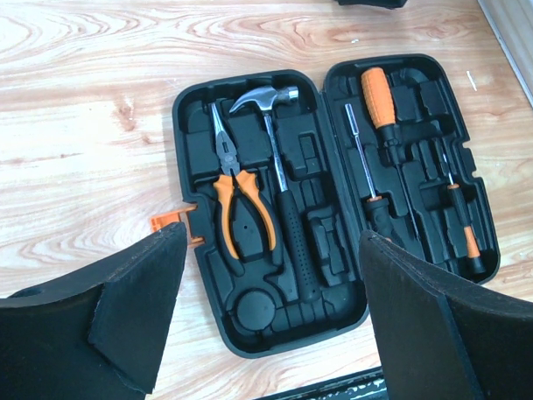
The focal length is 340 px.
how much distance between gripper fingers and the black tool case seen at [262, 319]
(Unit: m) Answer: Approximately 0.187 metres.
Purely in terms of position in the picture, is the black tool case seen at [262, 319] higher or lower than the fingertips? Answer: The black tool case seen at [262, 319] is lower in the picture.
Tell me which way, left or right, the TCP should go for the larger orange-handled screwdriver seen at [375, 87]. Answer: Easy: right.
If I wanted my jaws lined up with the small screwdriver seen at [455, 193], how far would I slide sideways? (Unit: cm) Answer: I'd say 18.9 centimetres right.
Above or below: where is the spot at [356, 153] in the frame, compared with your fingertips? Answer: In the frame, the spot at [356, 153] is above the fingertips.
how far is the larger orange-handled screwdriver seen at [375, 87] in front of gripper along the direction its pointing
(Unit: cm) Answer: About 23.3 centimetres, forward only.
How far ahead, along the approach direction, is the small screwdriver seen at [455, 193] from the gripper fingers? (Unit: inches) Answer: Roughly 6.0 inches.
